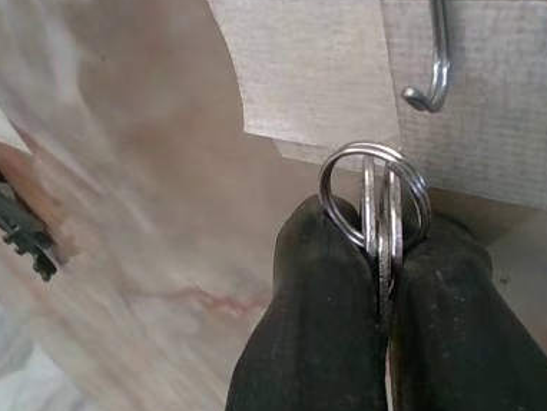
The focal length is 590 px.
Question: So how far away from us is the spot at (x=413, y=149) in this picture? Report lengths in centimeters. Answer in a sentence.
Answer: The spot at (x=413, y=149) is at a depth of 9.4 cm.

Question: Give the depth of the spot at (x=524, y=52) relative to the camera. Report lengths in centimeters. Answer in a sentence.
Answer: Along the camera's viewing axis, the spot at (x=524, y=52) is 7.1 cm out.

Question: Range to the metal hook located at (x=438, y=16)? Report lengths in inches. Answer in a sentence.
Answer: Measured from the camera, the metal hook located at (x=438, y=16) is 2.9 in away.

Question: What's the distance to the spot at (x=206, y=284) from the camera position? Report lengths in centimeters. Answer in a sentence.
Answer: The camera sees the spot at (x=206, y=284) at a depth of 18.9 cm.

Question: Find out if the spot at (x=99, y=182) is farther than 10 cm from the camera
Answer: yes

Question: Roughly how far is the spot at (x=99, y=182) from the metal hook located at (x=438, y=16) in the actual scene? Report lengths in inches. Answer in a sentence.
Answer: The 3D distance between the spot at (x=99, y=182) and the metal hook located at (x=438, y=16) comes to 5.4 in.

